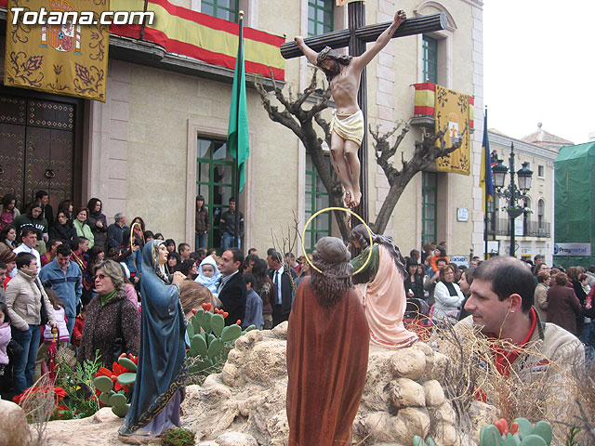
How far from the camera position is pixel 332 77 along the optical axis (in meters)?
5.93

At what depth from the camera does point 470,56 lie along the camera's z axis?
20.7 m

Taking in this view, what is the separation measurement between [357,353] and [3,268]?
189 inches

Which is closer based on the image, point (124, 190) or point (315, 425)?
point (315, 425)

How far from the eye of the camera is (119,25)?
1117cm

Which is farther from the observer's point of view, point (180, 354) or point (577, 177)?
point (577, 177)

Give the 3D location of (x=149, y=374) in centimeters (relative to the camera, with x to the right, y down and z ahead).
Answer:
(-104, 106, 417)

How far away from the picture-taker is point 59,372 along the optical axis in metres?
6.04

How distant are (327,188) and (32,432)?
273 inches

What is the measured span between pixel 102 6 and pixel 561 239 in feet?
102

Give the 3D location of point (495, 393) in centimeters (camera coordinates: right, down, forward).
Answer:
(119, 103, 360)

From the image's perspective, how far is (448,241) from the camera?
19.7 m

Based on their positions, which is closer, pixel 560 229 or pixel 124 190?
pixel 124 190

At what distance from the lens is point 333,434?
303cm

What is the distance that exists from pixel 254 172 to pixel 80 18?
523 cm

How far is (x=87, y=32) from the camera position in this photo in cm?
1066

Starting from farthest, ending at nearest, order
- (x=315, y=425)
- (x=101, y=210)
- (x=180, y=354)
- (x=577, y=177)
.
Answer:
(x=577, y=177)
(x=101, y=210)
(x=180, y=354)
(x=315, y=425)

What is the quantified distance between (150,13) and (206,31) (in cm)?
163

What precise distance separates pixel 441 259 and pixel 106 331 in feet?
22.9

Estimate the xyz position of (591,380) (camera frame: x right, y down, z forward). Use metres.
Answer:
(1.43, 0.76, 2.89)

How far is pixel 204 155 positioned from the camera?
45.8ft

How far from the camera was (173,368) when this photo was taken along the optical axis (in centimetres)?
420

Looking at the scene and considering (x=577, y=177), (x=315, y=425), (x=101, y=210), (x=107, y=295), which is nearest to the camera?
(x=315, y=425)
